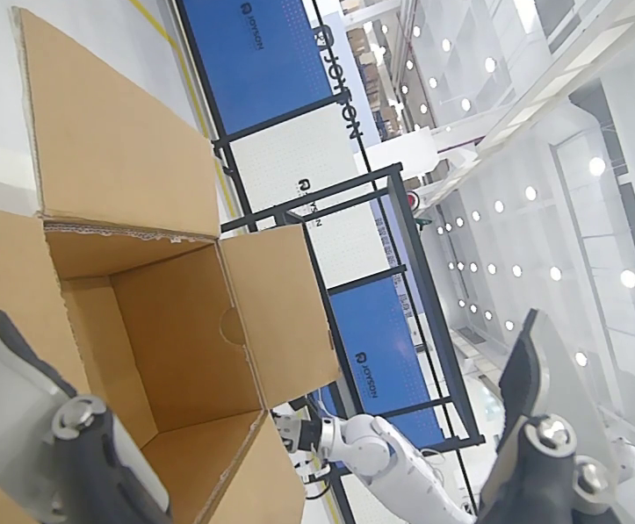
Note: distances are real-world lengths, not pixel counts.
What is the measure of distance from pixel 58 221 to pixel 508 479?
0.279 meters

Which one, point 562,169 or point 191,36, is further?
point 562,169

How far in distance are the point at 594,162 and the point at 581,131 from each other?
387mm

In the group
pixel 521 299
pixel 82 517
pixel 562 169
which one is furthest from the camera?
pixel 521 299

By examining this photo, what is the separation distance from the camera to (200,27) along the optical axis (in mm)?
3465

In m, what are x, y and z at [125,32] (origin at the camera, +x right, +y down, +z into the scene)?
(-1.105, -1.322, 2.470)

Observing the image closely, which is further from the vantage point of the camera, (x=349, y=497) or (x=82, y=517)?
(x=349, y=497)

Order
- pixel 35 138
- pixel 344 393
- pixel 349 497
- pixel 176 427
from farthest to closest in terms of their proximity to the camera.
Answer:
pixel 349 497, pixel 344 393, pixel 176 427, pixel 35 138

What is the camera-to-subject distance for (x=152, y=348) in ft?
1.778

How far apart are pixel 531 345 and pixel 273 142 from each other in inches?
135.24

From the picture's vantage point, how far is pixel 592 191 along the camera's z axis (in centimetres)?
469.6

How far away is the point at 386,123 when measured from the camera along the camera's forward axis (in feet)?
20.477

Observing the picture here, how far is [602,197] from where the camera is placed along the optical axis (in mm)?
4574

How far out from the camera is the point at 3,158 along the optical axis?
43.8 centimetres

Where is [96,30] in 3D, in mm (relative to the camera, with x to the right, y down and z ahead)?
(-1098, -1151, 2124)

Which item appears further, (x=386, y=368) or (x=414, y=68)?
(x=414, y=68)

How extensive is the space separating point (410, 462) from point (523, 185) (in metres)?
5.871

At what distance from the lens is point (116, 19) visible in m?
2.410

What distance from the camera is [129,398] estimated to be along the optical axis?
50.3 centimetres

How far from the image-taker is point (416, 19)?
6.103m

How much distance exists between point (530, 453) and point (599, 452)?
19mm

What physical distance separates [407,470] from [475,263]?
250.97 inches

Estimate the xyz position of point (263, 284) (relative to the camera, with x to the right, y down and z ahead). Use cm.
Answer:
(-7.2, 3.0, 55.4)
